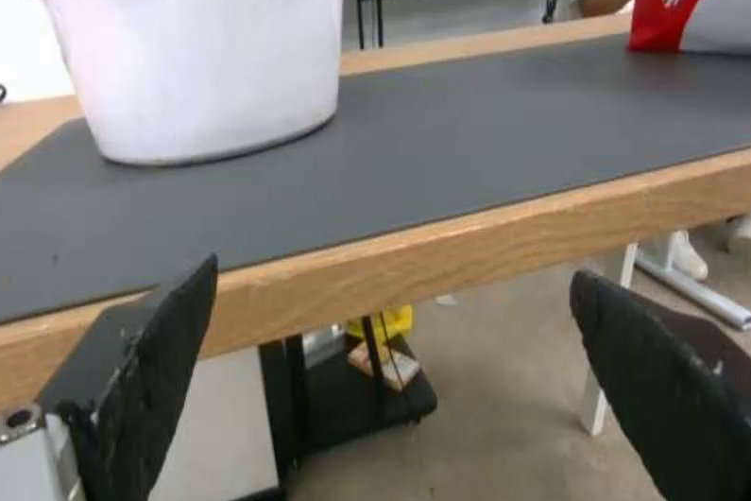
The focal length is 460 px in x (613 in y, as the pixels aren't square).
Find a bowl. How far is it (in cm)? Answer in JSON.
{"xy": [196, 58], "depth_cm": 28.0}
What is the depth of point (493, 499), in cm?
105.6
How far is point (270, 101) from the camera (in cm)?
31.5
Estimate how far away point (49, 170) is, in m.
0.34
